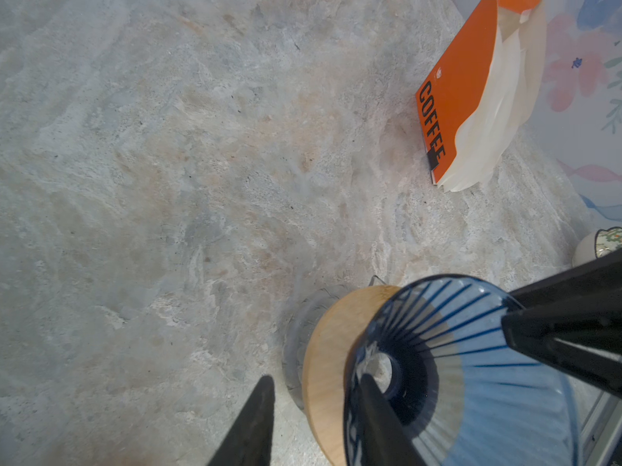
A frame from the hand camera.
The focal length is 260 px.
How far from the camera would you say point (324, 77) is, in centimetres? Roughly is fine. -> Approximately 32 centimetres.
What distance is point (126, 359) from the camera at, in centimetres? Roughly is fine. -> Approximately 21 centimetres.
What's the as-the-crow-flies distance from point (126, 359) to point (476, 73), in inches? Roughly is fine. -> Approximately 15 inches.
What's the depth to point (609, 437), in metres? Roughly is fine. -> Approximately 0.31 metres.
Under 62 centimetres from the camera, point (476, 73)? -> Yes.
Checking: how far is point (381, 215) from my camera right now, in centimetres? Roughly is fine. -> Approximately 30 centimetres.
